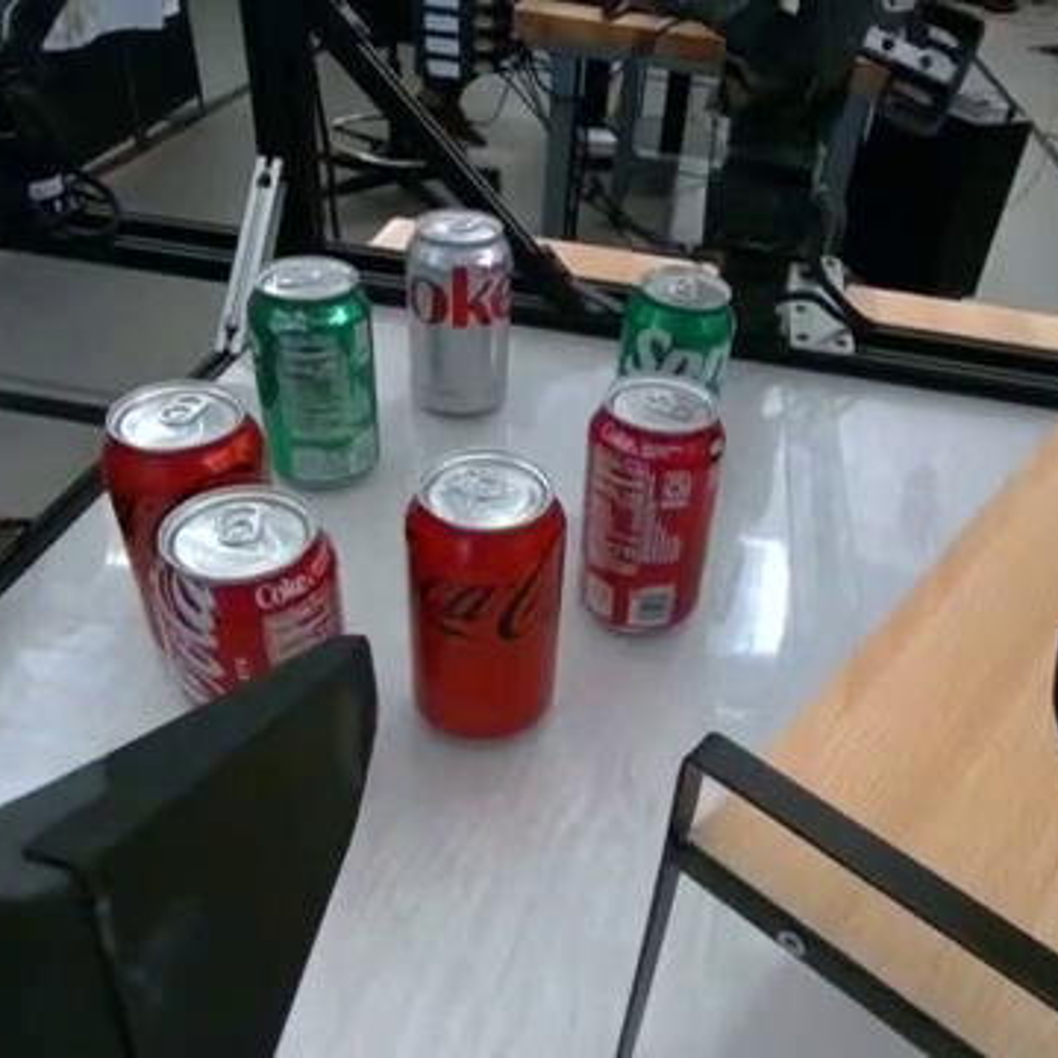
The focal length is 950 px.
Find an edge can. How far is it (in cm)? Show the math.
Position in the image: (310, 310)
Opposite edges: (301, 260), (329, 482)
Apparent span = sqrt((329 - 301)**2 + (482 - 260)**2) = 224 px
Actual span ~ 12.4 cm
Distance from the camera = focal length * actual span / apparent span = 950 * 12.4 / 224 = 52.6 cm
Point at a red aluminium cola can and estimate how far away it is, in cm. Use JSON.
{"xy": [183, 442], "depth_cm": 37.8}
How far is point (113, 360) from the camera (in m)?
2.289
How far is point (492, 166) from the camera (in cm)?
320.2
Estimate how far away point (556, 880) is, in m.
0.379
